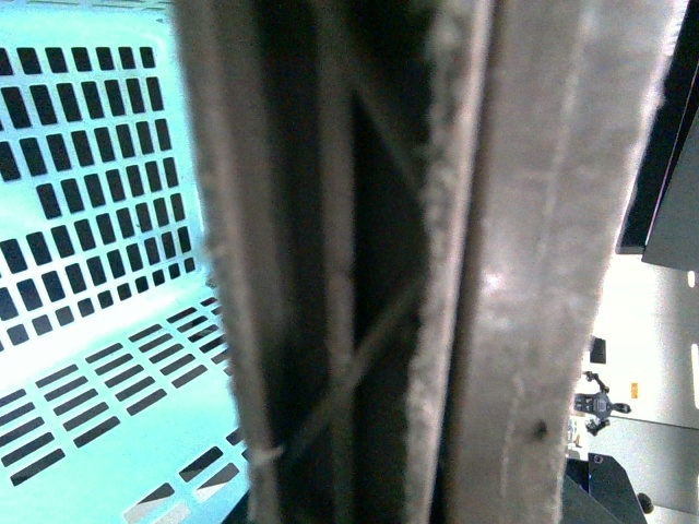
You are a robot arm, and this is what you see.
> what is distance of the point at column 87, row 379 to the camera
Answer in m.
It's roughly 0.272 m from the lens.
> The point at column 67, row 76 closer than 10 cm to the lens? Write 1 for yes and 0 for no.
0
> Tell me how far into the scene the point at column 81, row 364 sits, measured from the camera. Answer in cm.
Its depth is about 28.3 cm.
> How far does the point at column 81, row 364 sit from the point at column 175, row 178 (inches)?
approx 5.5 in
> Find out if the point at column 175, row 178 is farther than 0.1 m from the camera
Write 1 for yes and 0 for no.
1
